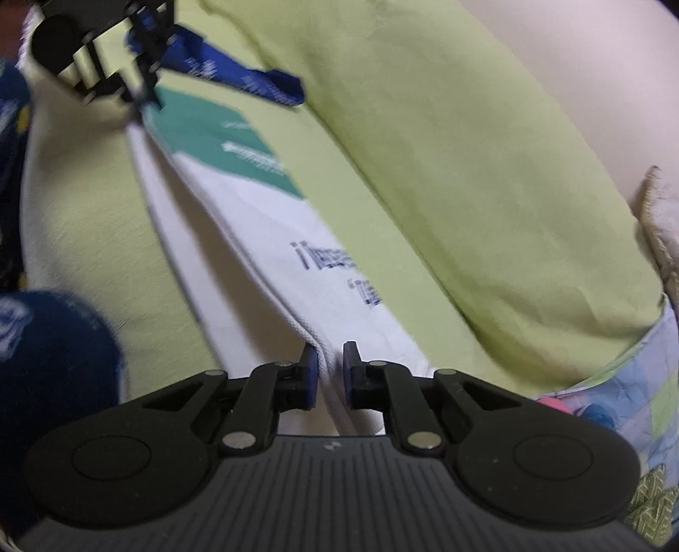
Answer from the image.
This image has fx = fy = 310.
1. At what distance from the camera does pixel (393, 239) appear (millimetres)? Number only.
543
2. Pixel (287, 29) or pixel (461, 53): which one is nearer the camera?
pixel (461, 53)
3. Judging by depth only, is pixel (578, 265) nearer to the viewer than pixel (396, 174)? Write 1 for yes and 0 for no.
1
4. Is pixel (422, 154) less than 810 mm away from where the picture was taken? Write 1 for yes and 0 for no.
1
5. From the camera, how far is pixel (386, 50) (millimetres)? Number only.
551
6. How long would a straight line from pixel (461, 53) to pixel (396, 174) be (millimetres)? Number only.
300
